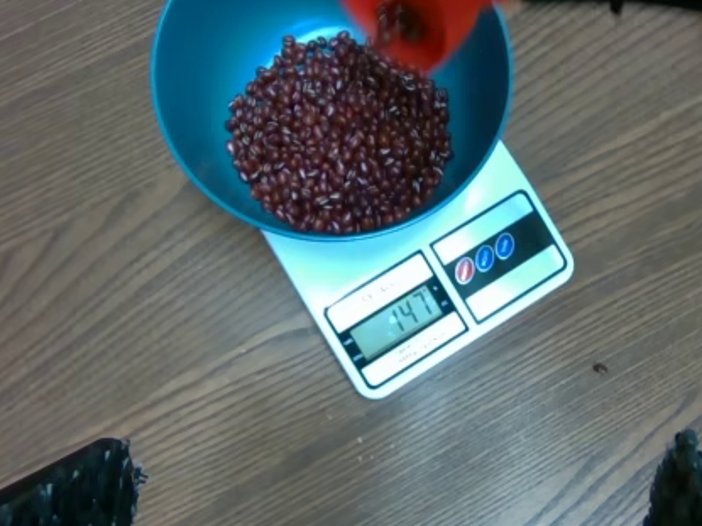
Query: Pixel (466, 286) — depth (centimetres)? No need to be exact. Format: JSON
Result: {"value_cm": 32}
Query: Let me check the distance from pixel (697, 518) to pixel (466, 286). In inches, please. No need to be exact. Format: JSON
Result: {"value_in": 10}
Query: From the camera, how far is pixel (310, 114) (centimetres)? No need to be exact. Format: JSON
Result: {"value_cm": 30}
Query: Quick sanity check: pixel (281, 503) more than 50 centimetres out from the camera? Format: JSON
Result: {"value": false}
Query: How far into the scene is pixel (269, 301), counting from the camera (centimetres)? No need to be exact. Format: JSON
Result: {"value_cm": 34}
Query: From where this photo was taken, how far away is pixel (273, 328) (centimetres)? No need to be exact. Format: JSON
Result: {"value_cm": 34}
